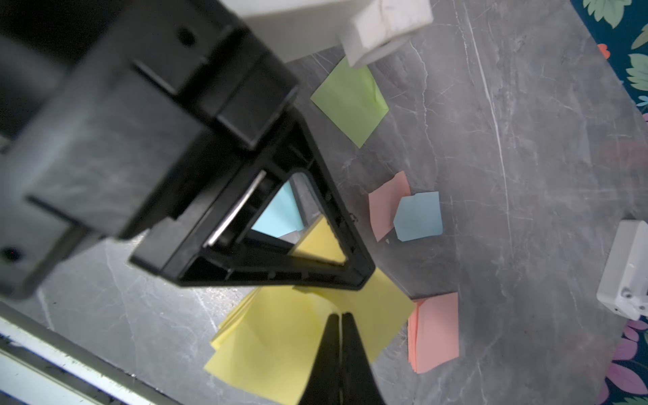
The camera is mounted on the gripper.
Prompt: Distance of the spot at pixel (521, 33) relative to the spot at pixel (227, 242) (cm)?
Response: 46.3 cm.

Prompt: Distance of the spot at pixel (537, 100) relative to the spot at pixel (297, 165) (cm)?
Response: 41.9 cm.

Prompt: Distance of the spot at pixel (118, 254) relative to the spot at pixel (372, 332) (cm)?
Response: 22.2 cm.

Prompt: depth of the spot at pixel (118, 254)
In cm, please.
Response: 19.6 cm.

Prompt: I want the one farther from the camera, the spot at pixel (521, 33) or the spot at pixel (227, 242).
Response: The spot at pixel (521, 33).

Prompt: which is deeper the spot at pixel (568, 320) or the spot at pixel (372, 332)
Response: The spot at pixel (568, 320).

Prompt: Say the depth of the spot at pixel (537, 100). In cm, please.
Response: 33.4 cm.

